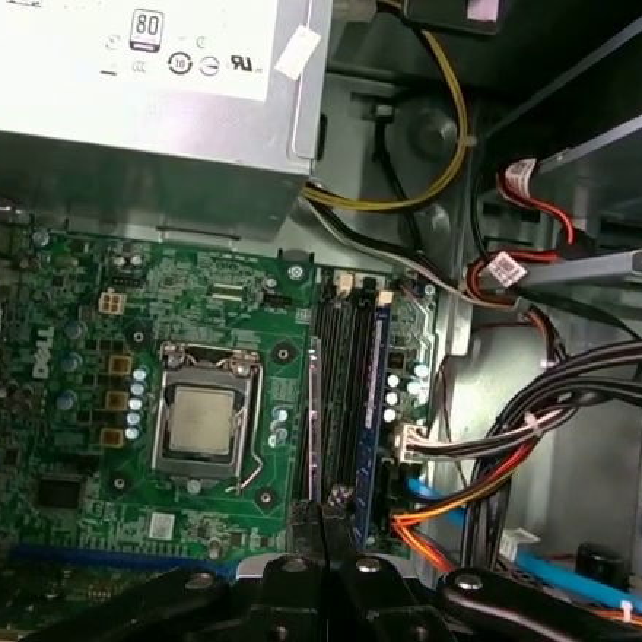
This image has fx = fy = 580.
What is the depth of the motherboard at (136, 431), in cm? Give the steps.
Real size ≈ 16.3 cm
Endpoints: (121, 565), (158, 243)
Apparent size = sqrt((158 - 121)^2 + (565 - 243)^2) = 324 px
Depth = focal length * real size / apparent size = 580 * 16.3 / 324 = 29.2 cm
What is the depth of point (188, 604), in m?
0.096
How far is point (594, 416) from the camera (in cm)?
33.9
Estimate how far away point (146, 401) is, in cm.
29.4
